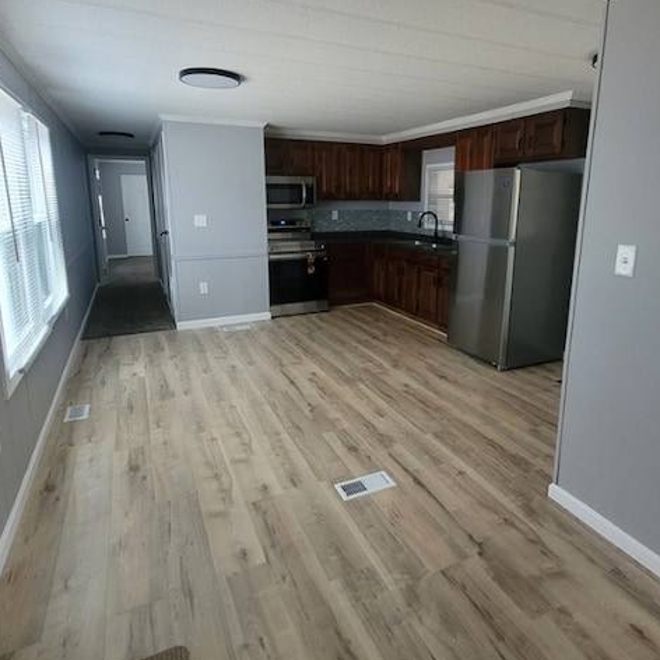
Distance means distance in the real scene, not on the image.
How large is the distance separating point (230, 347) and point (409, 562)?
3.00 m

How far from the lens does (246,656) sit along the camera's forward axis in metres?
1.59

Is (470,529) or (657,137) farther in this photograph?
(470,529)

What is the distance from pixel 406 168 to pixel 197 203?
265 centimetres

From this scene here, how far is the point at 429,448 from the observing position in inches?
107

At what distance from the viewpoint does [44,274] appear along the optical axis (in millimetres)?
3182

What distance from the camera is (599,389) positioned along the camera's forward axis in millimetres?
1929

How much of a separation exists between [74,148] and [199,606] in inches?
232

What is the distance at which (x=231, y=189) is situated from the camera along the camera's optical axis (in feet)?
16.0

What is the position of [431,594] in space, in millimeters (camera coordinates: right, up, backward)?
(387, -977, -1767)

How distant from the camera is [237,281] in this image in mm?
5216

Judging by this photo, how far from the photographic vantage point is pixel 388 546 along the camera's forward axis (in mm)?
2004

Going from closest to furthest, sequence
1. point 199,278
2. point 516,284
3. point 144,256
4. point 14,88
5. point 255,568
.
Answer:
point 255,568 → point 14,88 → point 516,284 → point 199,278 → point 144,256

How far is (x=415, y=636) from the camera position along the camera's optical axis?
1613 millimetres

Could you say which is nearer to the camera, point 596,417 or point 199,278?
point 596,417

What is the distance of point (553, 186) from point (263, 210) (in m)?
3.03

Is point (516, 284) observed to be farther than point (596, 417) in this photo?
Yes

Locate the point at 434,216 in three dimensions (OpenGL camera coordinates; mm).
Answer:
(1347, 1476, -5581)

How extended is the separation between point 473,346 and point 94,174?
22.3ft

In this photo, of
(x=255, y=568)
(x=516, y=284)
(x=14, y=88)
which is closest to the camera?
(x=255, y=568)

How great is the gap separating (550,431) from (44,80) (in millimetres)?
4137

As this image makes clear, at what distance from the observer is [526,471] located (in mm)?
2467

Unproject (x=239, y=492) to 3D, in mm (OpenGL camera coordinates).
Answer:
(-441, -802, -2393)
